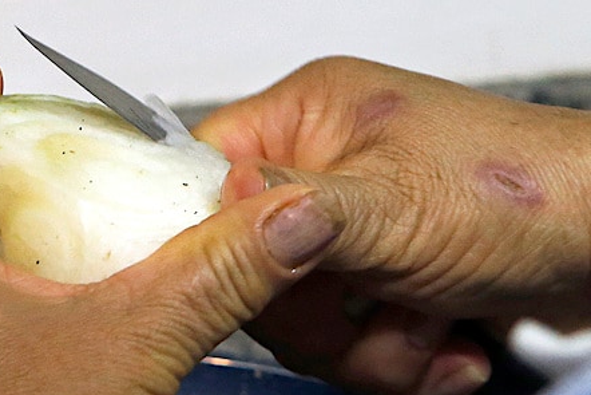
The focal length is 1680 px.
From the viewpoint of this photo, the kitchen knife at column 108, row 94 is 42.6cm away.
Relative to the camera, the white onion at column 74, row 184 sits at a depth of 41.4cm.
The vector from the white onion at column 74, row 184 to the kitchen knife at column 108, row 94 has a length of 2.8cm.
